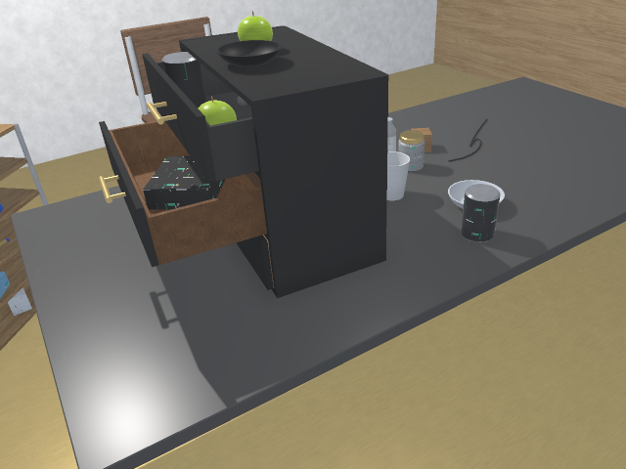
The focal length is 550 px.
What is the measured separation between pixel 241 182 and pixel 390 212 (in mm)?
367

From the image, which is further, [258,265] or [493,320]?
[493,320]

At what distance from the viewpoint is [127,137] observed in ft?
4.049

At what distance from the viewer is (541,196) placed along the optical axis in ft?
4.331

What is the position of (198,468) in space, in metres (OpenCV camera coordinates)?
(-0.324, 0.662, 1.571)

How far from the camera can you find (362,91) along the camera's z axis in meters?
0.919

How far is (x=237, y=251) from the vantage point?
3.938 ft

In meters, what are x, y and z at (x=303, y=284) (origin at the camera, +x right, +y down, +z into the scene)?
(-0.018, 0.098, 1.069)

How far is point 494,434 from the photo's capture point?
1.583 m

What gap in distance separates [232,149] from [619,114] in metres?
1.445

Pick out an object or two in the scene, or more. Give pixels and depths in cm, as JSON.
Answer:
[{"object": "cup", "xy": [396, 174], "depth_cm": 129.8}, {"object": "box", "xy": [179, 185], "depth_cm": 107.1}, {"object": "jar", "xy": [413, 149], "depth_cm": 142.9}, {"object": "can", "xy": [479, 212], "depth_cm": 112.6}]

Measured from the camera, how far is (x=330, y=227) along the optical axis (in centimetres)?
102.9

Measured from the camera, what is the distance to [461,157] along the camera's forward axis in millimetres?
1520

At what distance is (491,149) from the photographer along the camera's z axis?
156.4 cm

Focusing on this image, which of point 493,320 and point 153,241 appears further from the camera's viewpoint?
point 493,320

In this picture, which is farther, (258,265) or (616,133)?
(616,133)

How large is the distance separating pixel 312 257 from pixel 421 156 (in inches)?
21.98

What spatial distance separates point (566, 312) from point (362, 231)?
1.301 m
